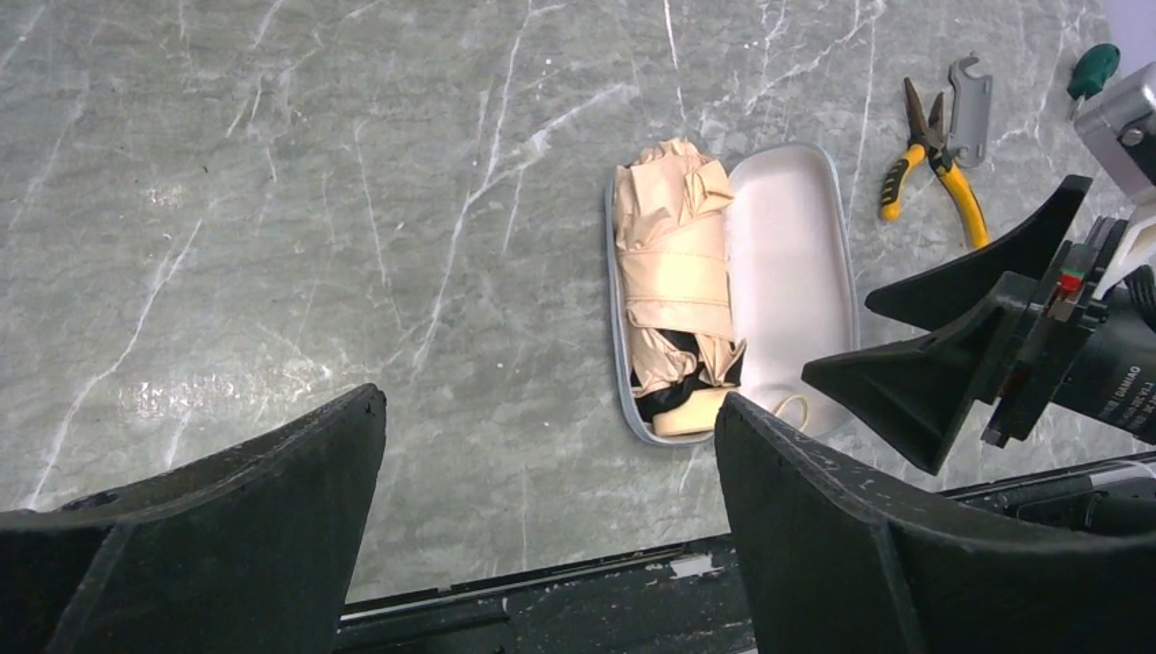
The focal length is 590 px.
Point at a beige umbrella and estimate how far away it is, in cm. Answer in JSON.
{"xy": [672, 190], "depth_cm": 34.1}
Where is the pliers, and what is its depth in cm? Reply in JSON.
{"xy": [929, 142], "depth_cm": 50.4}
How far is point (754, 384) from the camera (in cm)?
40.6
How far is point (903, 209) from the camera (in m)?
0.493
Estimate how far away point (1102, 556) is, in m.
0.043
